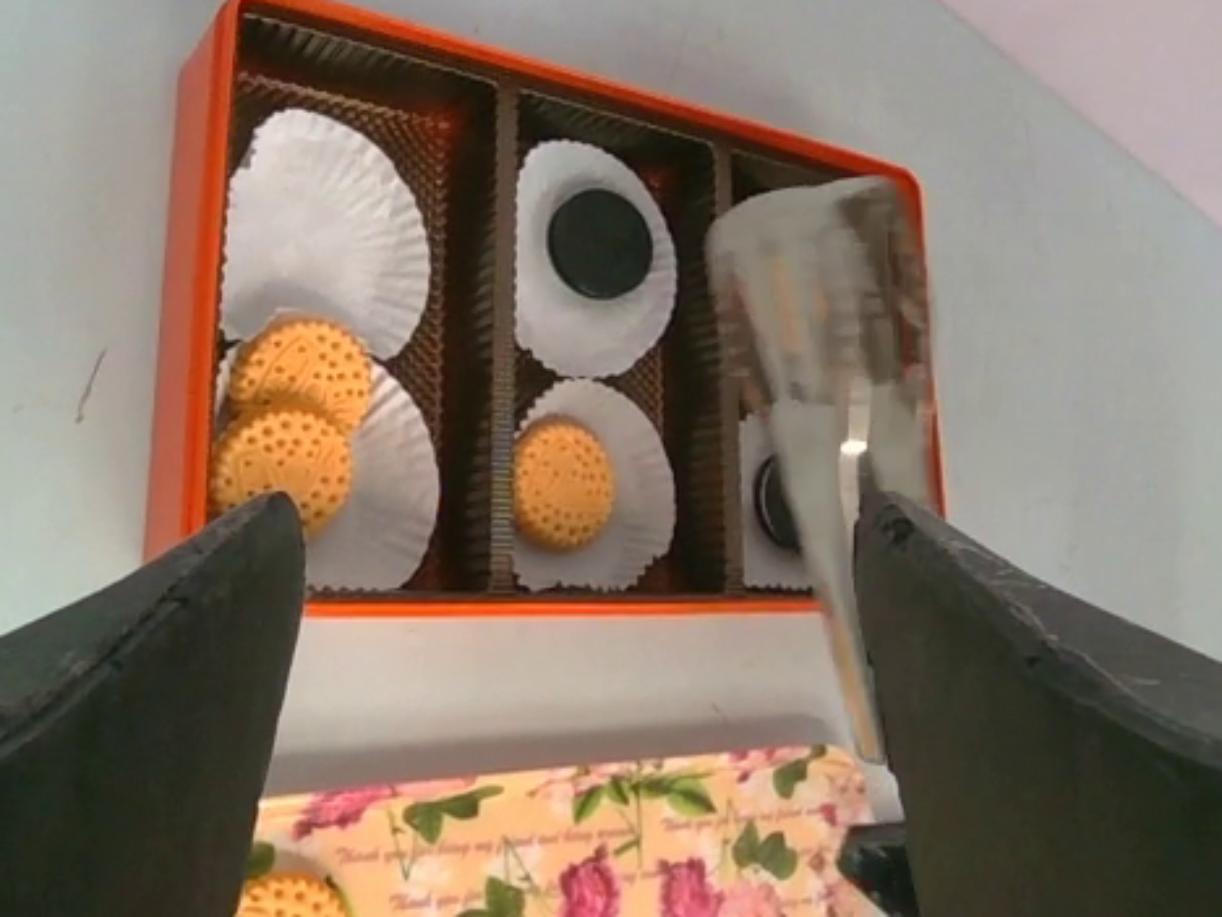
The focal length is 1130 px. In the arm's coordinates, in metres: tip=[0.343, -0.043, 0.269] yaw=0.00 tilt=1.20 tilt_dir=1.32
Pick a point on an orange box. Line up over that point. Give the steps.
Orange box: pixel (455, 103)
Where the gripper would land: (147, 604)
Offset right in the image ≈ 0.091 m
Offset up in the image ≈ 0.189 m
Image right, in the arm's axes = (cos(yaw), sin(yaw)) = (cos(0.00), sin(0.00)) = (1.000, 0.000)
Image up, in the arm's axes = (-sin(yaw), cos(yaw)) = (0.000, 1.000)
Move = offset right × image right + offset up × image up = 0.091 × (1.000, 0.000) + 0.189 × (0.000, 1.000) = (0.091, 0.189) m
New position = tip + move = (0.343, -0.043) + (0.091, 0.189) = (0.434, 0.146) m
Length of the move = √(0.091² + 0.189²) = 0.210 m
Lined up before the move (within 0.02 m)? 0.210 ≥ 0.02, so no
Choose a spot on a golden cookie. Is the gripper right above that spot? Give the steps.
Golden cookie: pixel (562, 468)
Where the gripper would land: (147, 604)
Offset right in the image ≈ 0.147 m
Offset up in the image ≈ 0.055 m
Image right, in the arm's axes = (cos(yaw), sin(yaw)) = (cos(0.00), sin(0.00)) = (1.000, 0.000)
Image up, in the arm's axes = (-sin(yaw), cos(yaw)) = (0.000, 1.000)
Move = offset right × image right + offset up × image up = 0.147 × (1.000, 0.000) + 0.055 × (0.000, 1.000) = (0.147, 0.055) m
New position = tip + move = (0.343, -0.043) + (0.147, 0.055) = (0.490, 0.012) m
Length of the move = √(0.147² + 0.055²) = 0.157 m
Lined up (within 0.02 m)? 0.157 ≥ 0.02, so no
